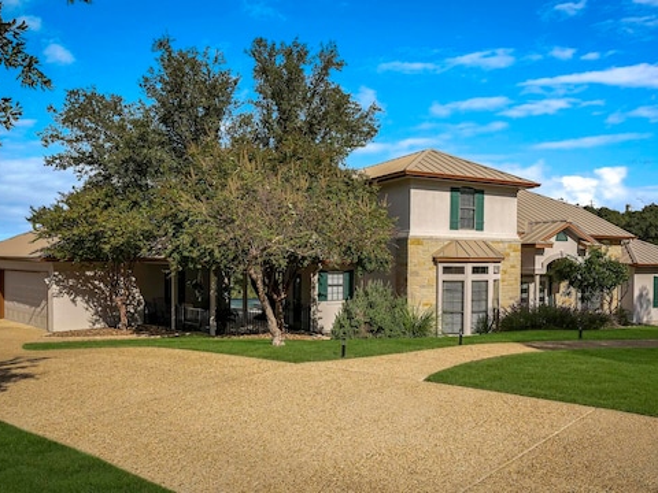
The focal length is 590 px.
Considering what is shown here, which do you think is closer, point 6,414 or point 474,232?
point 6,414

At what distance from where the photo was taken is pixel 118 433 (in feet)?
29.6

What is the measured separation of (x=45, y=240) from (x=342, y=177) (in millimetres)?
14495

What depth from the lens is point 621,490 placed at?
6382mm

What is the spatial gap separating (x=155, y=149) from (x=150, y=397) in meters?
13.6

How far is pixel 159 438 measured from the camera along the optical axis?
8.67 meters

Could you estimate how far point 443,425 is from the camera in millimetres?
8978

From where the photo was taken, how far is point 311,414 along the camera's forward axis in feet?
31.9

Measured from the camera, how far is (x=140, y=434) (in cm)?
890

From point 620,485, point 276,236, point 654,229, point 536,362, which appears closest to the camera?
point 620,485

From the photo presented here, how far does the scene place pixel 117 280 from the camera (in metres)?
24.3

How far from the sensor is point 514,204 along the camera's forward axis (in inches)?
953

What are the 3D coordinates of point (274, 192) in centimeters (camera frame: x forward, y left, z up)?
(1699, 155, 156)

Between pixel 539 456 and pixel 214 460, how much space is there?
4.21 meters

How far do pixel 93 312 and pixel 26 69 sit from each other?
15.8m

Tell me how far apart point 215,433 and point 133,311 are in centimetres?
1823

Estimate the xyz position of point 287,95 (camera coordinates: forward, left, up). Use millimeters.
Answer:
(24601, 1735, 6321)

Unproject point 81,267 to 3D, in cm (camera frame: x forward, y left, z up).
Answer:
(2419, 997, -85)

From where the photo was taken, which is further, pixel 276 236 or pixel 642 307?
pixel 642 307

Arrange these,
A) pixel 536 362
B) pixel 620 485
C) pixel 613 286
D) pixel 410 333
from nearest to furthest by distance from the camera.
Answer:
pixel 620 485 → pixel 536 362 → pixel 410 333 → pixel 613 286

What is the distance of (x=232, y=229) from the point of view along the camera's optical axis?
1646 cm

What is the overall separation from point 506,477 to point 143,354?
38.8 feet

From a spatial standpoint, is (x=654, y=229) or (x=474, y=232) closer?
(x=474, y=232)
